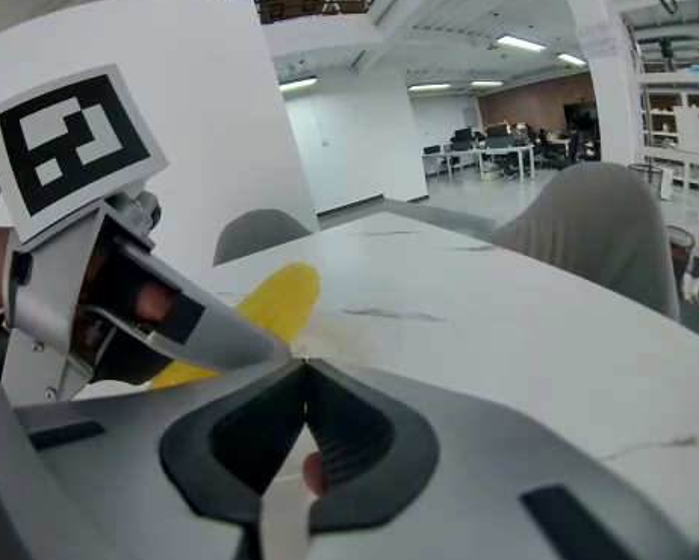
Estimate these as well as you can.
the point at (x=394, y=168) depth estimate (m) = 4.1
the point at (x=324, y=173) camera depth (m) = 3.7
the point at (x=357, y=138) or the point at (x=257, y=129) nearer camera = point at (x=257, y=129)
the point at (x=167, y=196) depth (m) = 0.8
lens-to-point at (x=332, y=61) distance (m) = 2.8
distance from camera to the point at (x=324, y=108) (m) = 3.3
